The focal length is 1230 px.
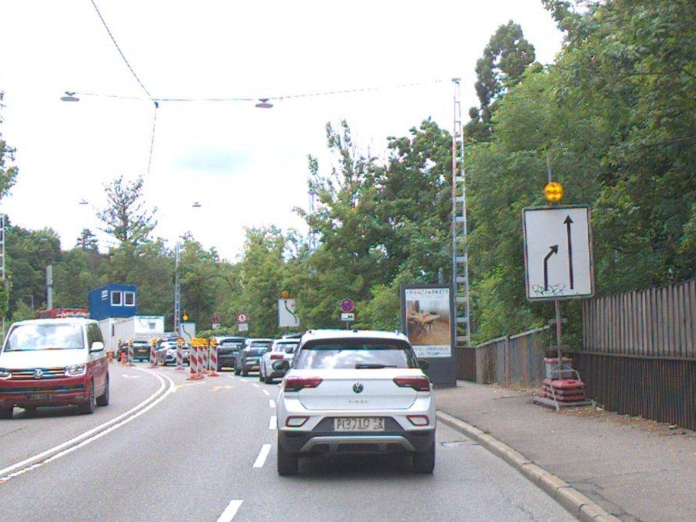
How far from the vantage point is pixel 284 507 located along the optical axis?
11023 mm

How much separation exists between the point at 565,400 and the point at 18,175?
30.2 meters

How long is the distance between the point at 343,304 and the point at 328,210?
1012 centimetres

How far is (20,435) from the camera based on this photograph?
20.0 meters

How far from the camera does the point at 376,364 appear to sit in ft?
42.5

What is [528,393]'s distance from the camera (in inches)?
1047

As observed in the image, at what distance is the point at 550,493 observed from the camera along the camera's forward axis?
11627mm

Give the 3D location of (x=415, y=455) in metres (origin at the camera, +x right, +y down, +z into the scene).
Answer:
(0.73, 2.01, 13.31)

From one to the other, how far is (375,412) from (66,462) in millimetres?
4507

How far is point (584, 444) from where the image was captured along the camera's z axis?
15.1 m

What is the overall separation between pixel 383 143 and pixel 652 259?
42666mm

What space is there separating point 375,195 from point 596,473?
5693cm

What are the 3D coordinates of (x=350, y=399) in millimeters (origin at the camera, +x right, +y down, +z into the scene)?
(26, 1368, 12752)

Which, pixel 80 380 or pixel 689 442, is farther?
pixel 80 380

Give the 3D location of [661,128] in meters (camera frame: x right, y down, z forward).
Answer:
(5.52, -2.23, 21.57)

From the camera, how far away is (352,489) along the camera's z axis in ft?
39.8

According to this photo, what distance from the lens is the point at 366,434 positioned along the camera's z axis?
1267cm

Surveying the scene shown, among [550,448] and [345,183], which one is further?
[345,183]

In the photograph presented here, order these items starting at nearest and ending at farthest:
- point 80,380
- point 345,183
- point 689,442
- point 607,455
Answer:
point 607,455
point 689,442
point 80,380
point 345,183

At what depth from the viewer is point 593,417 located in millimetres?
19458

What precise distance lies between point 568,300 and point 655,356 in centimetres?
584

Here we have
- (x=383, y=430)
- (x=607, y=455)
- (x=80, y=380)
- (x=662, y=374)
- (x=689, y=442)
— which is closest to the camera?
(x=383, y=430)

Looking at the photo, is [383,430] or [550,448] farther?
[550,448]
